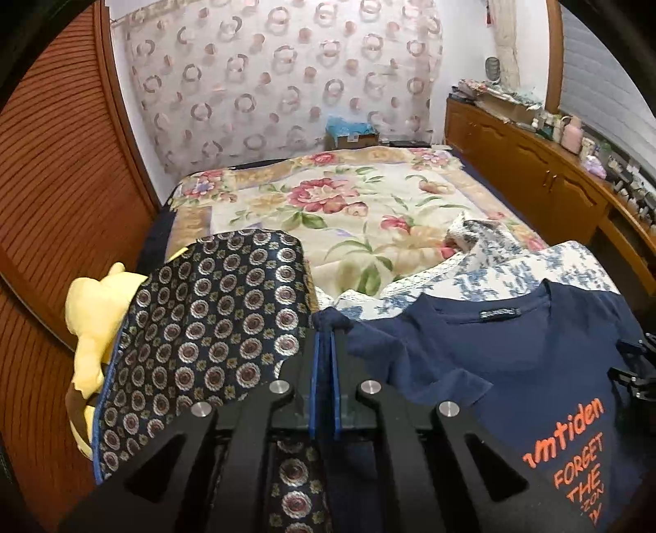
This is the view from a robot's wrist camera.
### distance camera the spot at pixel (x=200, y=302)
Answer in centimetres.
17.9

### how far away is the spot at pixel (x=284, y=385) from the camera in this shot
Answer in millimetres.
79

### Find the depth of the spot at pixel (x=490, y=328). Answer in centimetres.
21.6

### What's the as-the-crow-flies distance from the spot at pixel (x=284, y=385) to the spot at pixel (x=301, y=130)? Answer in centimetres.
188.6

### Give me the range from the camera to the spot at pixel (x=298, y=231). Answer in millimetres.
775

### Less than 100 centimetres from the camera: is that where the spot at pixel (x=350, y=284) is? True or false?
true

